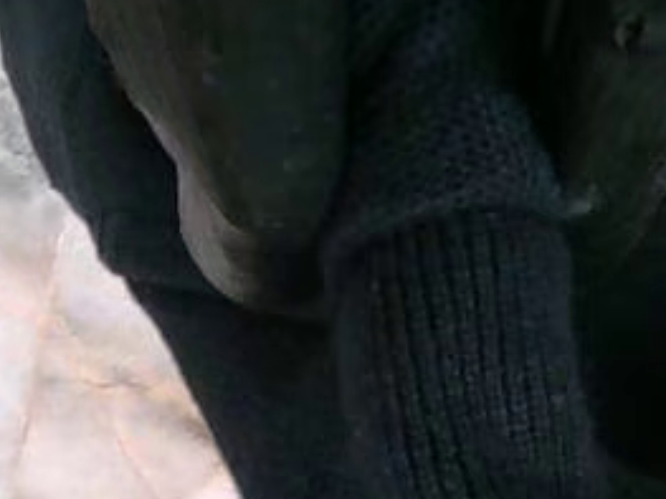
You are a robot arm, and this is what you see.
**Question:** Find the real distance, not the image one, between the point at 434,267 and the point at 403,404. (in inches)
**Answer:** 0.3 in

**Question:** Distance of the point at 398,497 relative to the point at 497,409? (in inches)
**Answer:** 0.3 in

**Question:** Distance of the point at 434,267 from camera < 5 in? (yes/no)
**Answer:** Yes

